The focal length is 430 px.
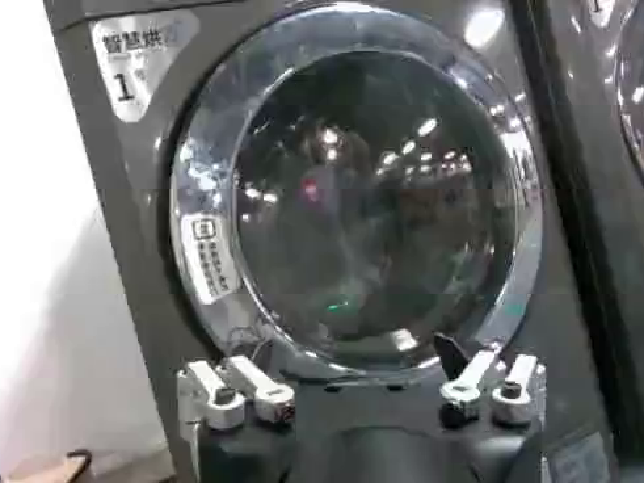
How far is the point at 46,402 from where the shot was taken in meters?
1.154

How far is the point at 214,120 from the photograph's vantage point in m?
0.520

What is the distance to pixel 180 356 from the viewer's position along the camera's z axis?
0.511 m

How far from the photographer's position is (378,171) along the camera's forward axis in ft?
2.117

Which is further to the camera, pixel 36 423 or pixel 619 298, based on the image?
pixel 36 423

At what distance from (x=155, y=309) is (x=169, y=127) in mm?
217

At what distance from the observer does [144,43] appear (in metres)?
0.526

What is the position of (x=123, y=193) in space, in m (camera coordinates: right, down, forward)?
(-0.234, -0.057, 0.520)

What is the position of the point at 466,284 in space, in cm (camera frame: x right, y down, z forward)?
(22.5, 6.6, 66.7)

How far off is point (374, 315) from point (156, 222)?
12.68 inches

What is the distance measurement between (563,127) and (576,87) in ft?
0.237

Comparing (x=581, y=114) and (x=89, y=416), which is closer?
(x=581, y=114)

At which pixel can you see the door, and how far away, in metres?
(357, 198), 0.631 metres

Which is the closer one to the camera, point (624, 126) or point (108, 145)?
point (108, 145)

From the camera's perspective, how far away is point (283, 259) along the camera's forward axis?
0.593m

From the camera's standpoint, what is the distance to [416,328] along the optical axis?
642 mm

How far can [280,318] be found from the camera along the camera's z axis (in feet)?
1.831

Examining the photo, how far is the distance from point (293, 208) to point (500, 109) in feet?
1.208
